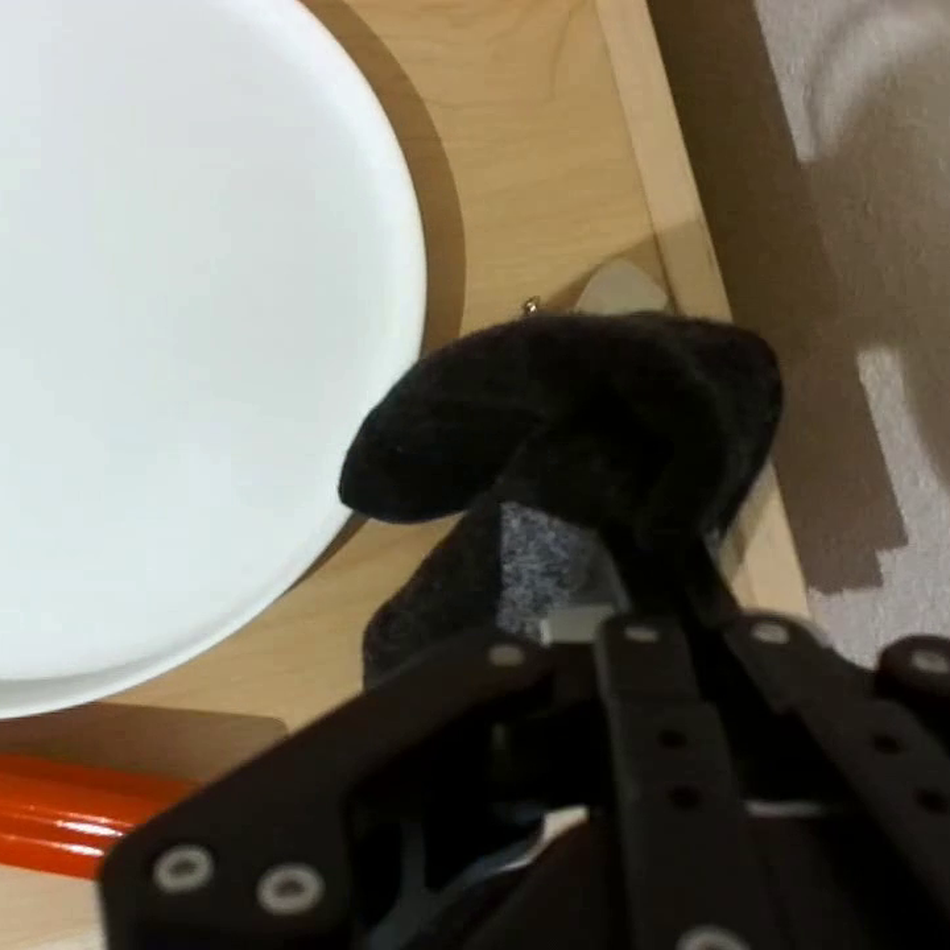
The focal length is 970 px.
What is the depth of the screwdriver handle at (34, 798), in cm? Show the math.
Actual size ≈ 2.9 cm
Endpoints: (24, 870), (41, 758)
Apparent size = √((41 - 24)² + (870 - 758)²) = 113 px
Distance = focal length · actual size / apparent size = 970 · 2.9 / 113 = 24.9 cm
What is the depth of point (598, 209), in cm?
33.6
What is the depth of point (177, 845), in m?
0.087
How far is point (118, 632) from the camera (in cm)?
29.0
